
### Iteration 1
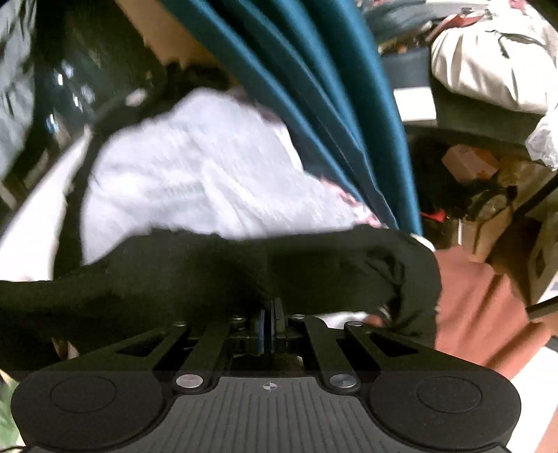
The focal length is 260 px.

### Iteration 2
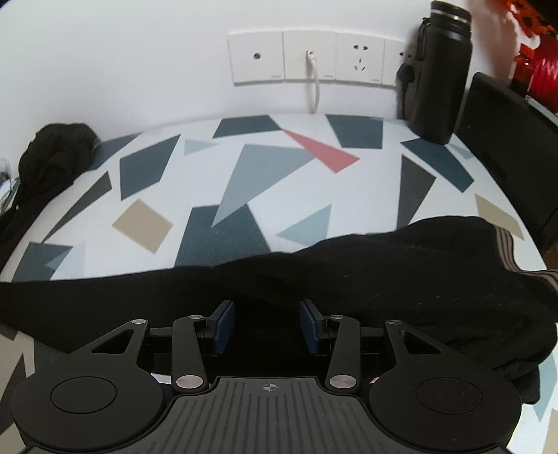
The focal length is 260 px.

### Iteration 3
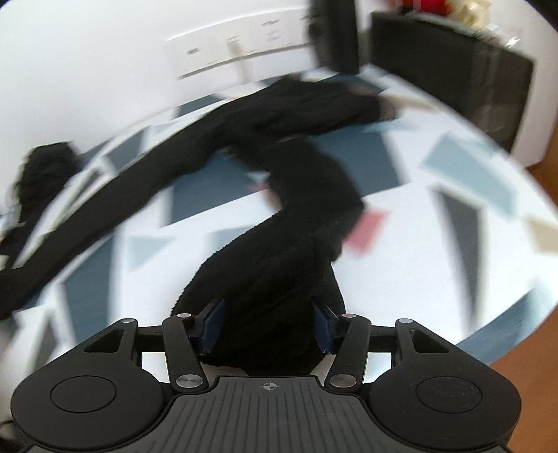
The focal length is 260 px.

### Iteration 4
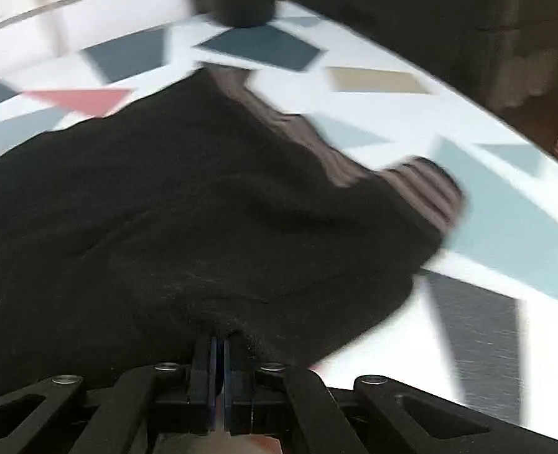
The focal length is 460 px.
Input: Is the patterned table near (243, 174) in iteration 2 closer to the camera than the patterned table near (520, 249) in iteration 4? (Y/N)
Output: N.
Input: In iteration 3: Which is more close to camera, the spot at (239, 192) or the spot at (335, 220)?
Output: spot at (335, 220)
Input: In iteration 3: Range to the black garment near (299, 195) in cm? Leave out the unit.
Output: 23.6
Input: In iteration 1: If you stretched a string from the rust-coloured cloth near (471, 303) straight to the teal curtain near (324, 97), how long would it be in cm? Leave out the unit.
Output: 31.5
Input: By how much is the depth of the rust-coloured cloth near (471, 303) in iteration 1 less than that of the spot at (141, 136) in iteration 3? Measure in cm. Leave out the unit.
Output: 18.2
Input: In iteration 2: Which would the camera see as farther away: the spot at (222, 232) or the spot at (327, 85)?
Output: spot at (327, 85)
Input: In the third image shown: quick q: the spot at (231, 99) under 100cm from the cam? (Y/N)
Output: Y.
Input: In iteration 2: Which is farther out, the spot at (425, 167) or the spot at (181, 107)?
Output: spot at (181, 107)
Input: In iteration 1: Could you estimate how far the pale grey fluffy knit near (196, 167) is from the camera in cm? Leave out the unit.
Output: 26.7
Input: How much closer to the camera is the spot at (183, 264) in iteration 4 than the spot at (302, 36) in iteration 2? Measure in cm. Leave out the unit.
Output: 8.2
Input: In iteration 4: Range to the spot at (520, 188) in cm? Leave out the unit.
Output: 29.0
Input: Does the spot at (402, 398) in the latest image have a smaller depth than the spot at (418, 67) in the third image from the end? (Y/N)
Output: Y.
